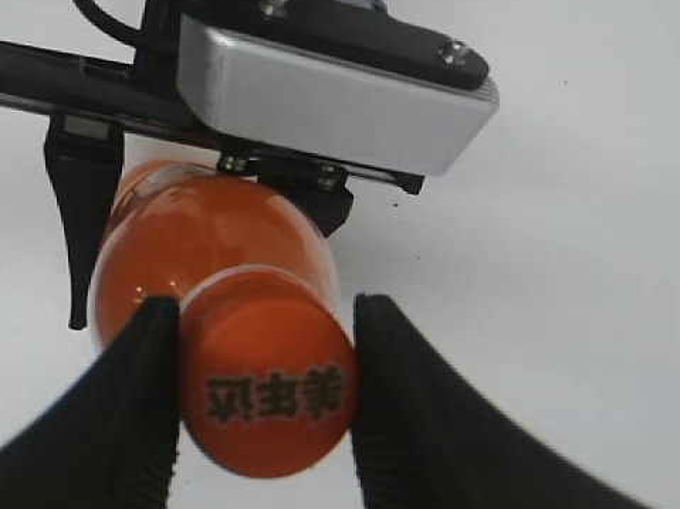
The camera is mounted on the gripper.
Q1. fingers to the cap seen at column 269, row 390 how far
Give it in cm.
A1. 1.5 cm

